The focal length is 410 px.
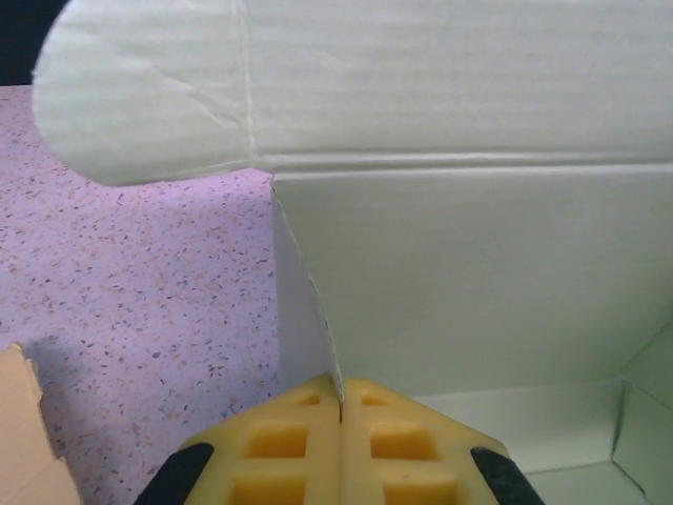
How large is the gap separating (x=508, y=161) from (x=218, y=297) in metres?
0.174

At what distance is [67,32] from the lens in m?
0.051

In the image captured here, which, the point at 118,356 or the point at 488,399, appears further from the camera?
the point at 118,356

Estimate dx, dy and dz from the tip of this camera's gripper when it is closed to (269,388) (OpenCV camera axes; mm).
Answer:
(-32, 28, 93)

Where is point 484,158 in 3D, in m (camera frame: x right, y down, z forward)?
(0.029, -0.018, 0.079)

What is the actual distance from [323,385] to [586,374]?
0.130 m

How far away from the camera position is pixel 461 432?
67 millimetres

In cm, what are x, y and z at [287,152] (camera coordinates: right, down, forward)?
(-0.8, -1.7, 7.0)

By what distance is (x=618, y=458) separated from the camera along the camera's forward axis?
0.534 ft

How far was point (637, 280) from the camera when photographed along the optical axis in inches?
4.73

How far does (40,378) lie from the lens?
0.591 feet

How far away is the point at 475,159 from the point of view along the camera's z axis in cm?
7.9

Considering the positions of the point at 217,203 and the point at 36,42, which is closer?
the point at 217,203

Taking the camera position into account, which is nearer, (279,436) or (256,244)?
(279,436)

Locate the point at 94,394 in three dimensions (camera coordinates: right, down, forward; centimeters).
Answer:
(-10.6, 6.2, 17.7)

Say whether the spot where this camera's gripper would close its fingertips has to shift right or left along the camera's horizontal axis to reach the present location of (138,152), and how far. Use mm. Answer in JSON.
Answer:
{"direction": "left", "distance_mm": 31}

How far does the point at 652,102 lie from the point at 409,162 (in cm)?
4.4

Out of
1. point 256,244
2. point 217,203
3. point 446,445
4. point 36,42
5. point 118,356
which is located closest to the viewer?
point 446,445

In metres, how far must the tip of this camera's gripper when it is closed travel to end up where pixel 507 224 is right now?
0.057

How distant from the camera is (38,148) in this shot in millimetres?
296

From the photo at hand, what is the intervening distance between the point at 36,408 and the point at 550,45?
19.0 centimetres

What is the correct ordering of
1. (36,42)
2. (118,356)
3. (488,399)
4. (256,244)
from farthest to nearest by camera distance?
1. (36,42)
2. (256,244)
3. (118,356)
4. (488,399)

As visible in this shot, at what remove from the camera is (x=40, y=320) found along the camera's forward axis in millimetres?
200

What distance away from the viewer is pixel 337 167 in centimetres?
7.5

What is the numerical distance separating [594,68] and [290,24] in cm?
5.0

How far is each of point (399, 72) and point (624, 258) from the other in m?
0.089

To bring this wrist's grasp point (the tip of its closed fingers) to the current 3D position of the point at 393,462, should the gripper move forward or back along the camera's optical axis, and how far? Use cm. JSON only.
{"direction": "back", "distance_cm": 3.4}
